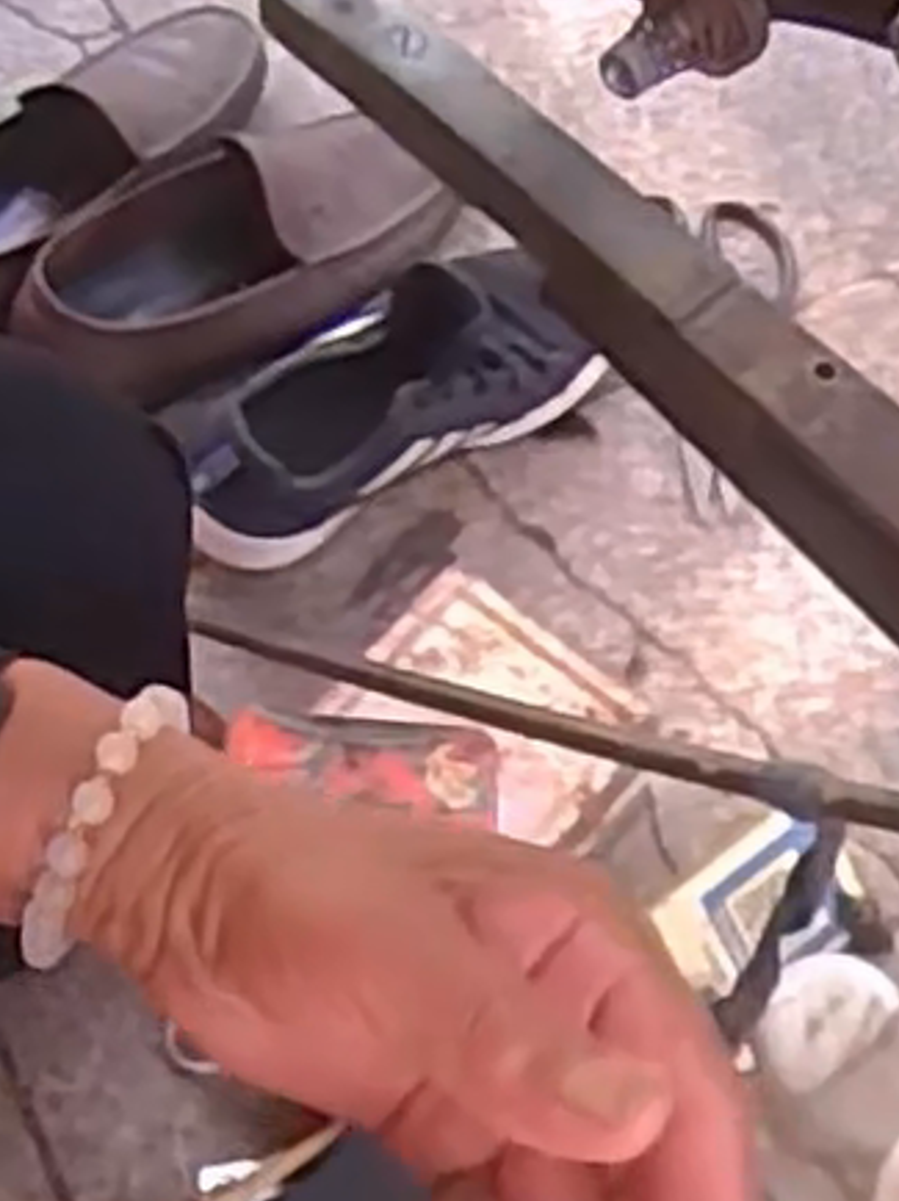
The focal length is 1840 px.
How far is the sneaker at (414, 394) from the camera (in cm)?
92.4
